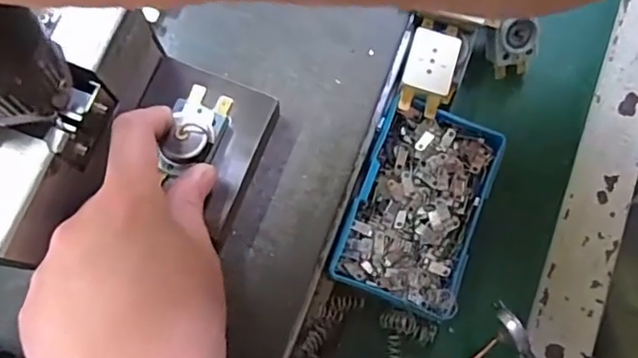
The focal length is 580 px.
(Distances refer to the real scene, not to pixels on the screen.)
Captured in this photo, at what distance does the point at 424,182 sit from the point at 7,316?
23.9cm

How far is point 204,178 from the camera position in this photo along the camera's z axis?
27.6 cm

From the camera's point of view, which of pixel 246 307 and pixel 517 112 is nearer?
pixel 246 307

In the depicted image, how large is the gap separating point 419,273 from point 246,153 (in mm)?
120

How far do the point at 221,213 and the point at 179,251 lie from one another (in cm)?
6.5

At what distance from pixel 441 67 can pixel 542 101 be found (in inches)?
3.40

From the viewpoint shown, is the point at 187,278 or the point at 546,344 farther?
the point at 546,344

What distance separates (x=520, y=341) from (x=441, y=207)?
0.085m

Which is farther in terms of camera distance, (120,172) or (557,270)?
(557,270)

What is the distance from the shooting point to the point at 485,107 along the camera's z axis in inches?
14.80

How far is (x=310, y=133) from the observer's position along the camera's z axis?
1.065 ft

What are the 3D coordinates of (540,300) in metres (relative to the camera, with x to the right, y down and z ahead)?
(0.131, 0.071, 0.340)

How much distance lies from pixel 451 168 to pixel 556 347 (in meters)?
0.118

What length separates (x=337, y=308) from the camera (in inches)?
12.90

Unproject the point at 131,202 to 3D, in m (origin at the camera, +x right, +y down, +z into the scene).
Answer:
(-0.073, 0.009, 0.225)

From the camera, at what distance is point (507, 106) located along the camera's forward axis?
1.233ft

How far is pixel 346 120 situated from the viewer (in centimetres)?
32.6

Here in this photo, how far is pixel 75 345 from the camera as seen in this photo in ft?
0.639

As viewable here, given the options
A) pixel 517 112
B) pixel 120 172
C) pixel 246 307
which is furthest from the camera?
pixel 517 112

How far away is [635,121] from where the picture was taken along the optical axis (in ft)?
1.202

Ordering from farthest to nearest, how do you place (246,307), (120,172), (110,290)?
(246,307)
(120,172)
(110,290)

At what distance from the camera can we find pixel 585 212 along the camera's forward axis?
1.160 feet

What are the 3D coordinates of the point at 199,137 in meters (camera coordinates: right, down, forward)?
(-0.058, -0.020, 0.281)
